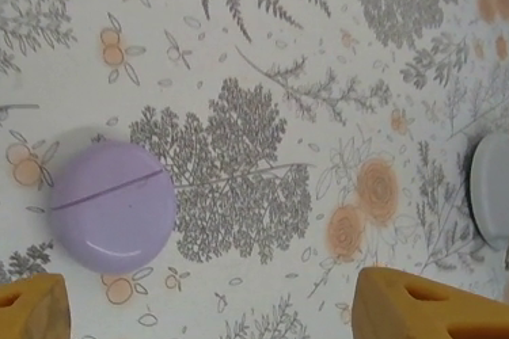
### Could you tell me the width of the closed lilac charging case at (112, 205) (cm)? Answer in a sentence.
The estimated width of the closed lilac charging case at (112, 205) is 4.8 cm.

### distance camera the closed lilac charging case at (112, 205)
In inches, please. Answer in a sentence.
The estimated depth of the closed lilac charging case at (112, 205) from the camera is 7.6 in.

